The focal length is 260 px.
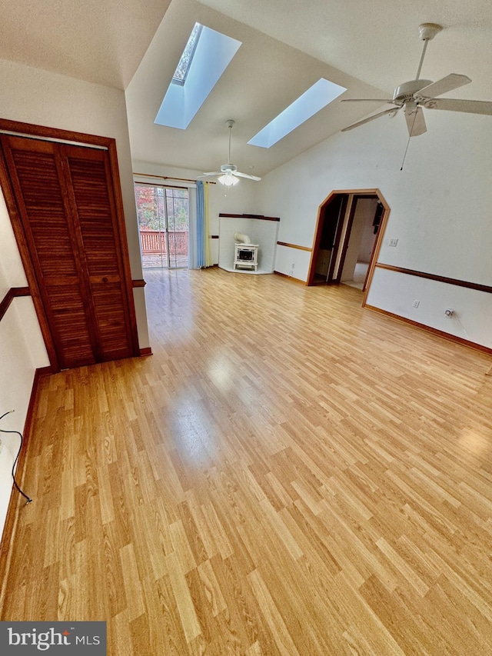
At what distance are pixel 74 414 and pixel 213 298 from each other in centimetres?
320

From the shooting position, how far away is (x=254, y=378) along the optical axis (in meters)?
2.59

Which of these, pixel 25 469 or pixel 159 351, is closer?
pixel 25 469

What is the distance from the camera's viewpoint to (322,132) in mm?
4766

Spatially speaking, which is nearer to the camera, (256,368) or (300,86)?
(256,368)

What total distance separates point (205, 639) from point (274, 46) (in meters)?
4.51

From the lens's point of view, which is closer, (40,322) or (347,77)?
(40,322)

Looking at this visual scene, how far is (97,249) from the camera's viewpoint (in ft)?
7.68

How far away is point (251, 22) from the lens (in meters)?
2.41

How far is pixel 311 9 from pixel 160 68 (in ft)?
5.59

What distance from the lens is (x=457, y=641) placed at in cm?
101

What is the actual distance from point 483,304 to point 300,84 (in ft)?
12.2

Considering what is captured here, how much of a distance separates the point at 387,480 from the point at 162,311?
11.7ft

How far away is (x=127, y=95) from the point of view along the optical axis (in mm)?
3430

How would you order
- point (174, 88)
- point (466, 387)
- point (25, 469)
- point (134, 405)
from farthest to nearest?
point (174, 88) > point (466, 387) > point (134, 405) > point (25, 469)

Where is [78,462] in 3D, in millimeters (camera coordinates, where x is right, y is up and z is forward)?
(-1069, -856, 1636)

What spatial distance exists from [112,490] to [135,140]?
5.56m

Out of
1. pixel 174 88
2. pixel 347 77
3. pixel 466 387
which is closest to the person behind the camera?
pixel 466 387

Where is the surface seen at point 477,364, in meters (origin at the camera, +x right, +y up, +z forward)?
(2.81, -0.45, 3.12)

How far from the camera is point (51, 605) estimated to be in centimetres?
103

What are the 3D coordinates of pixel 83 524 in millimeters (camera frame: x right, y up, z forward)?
(-831, -1006, 1313)

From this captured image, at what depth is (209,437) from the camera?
6.18 feet

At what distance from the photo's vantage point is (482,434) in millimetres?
2061
